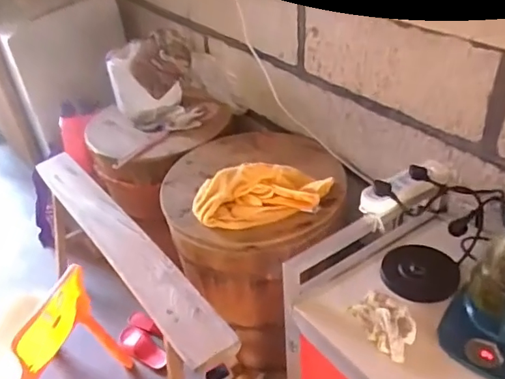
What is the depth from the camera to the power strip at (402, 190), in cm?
101.0
